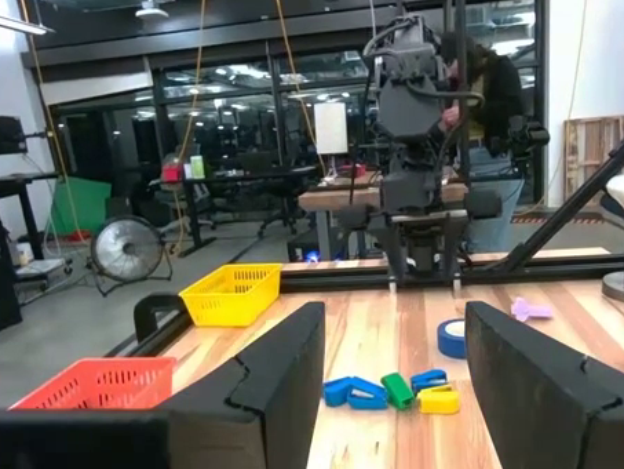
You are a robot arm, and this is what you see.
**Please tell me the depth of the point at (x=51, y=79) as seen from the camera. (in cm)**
500.2 cm.

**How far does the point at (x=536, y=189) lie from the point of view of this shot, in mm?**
4513 mm.

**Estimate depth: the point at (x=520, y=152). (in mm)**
1893 mm.

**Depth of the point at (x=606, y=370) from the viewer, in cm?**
6.5 cm.

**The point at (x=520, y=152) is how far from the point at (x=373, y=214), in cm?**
164.8 cm.

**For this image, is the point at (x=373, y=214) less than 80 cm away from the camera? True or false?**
True.

